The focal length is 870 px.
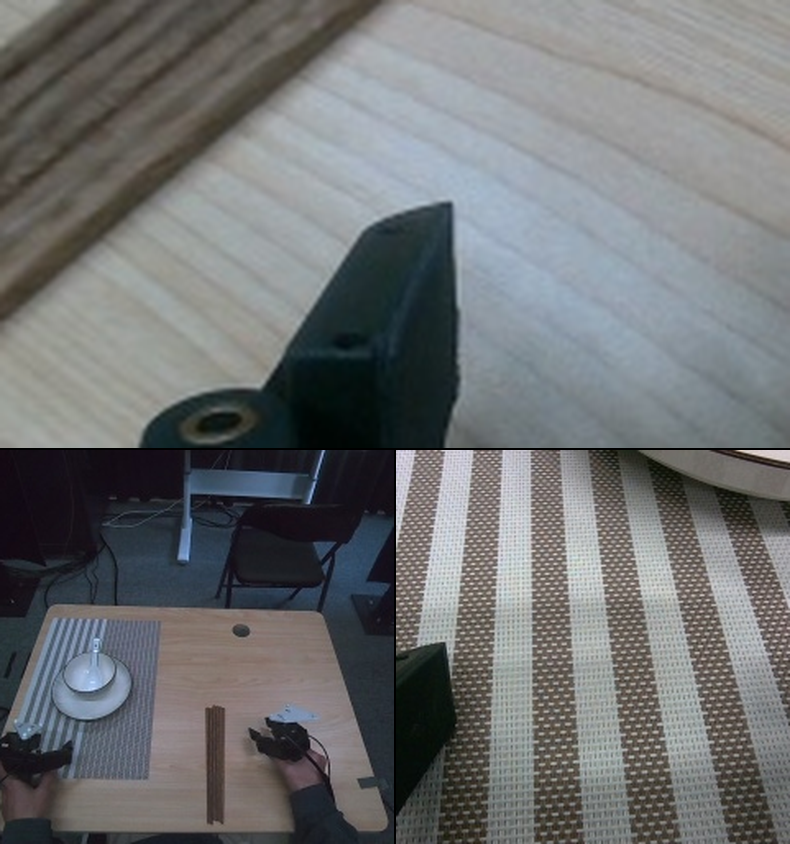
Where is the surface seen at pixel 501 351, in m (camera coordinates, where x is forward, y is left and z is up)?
(0.119, -0.015, -0.018)

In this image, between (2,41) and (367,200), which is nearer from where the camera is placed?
(367,200)

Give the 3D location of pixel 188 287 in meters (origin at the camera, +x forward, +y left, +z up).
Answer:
(0.133, 0.029, -0.009)

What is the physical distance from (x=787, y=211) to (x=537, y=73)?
48 mm

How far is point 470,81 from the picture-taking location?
0.478 ft

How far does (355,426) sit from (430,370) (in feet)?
0.054

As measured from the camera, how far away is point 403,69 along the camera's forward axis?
5.88 inches

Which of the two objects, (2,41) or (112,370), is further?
(2,41)

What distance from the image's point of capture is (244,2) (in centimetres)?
15.7

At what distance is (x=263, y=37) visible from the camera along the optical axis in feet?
0.496

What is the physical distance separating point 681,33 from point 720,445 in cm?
7.3

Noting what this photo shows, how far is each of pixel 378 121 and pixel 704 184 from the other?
53 millimetres

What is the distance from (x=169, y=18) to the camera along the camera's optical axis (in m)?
0.158

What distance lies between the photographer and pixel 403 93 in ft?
0.481

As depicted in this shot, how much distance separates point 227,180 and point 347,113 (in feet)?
0.071

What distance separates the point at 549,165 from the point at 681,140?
0.021 m

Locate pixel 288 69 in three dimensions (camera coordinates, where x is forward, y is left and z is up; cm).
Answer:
(15.2, 1.7, 2.6)

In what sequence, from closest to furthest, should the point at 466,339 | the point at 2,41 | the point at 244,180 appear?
the point at 466,339
the point at 244,180
the point at 2,41

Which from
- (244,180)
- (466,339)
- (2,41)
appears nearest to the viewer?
(466,339)

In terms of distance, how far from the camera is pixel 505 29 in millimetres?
151

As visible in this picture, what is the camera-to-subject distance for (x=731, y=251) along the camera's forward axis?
12.0cm

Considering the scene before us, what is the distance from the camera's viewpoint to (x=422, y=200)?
0.135m
